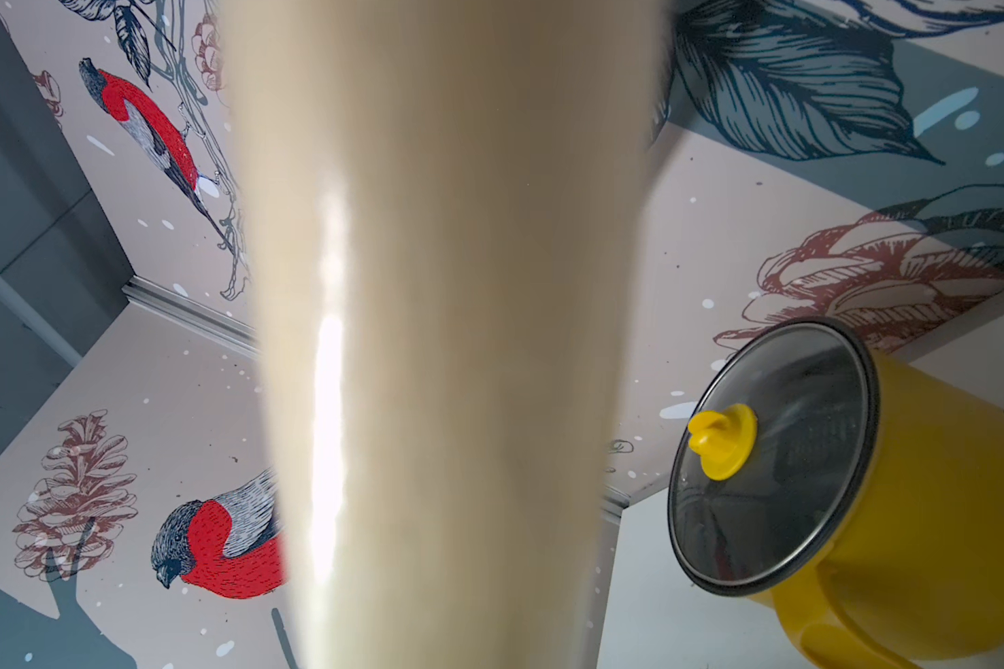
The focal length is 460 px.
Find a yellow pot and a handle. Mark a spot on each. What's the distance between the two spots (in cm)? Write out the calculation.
Yellow pot: pixel (889, 519), depth ≈ 21.9 cm
Handle: pixel (826, 635), depth ≈ 21.5 cm
Gap in the image plane ≈ 6.0 cm
Depth gap = 21.9 - 21.5 = 0.4 cm
Total distance = √(gap in the image plane² + depth gap²) = √(6.0² + 0.4²) = 6.0 cm
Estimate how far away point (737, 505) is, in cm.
28.2
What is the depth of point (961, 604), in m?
0.227
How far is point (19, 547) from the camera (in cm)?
66.5
